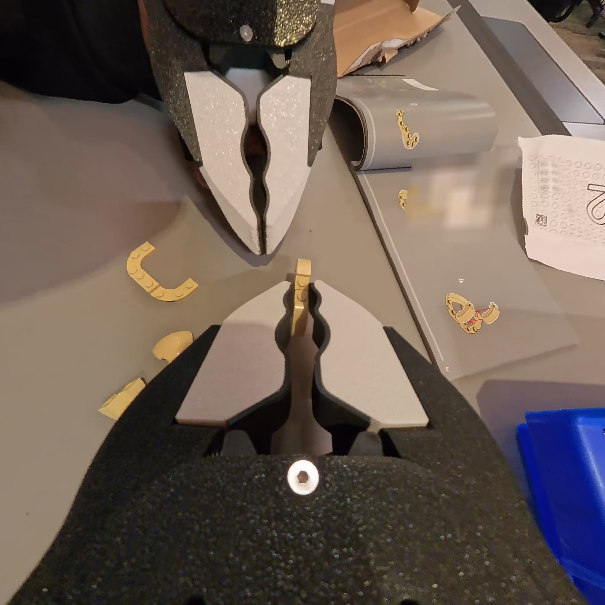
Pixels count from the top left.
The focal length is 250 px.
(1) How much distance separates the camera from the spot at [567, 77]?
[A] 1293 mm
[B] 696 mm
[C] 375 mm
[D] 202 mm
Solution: [C]
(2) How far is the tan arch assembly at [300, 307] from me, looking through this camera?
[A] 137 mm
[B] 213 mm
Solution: [A]
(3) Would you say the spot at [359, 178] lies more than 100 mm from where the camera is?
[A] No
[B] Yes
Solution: [B]
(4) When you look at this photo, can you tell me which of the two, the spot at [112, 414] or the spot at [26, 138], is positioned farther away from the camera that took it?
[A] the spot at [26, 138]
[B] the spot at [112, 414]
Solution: [A]
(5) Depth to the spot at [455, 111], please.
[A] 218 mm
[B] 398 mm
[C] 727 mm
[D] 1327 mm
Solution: [A]
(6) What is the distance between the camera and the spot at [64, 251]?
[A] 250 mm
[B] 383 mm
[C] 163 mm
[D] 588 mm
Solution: [C]
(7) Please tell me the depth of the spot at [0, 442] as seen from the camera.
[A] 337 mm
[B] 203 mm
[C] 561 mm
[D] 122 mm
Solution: [D]
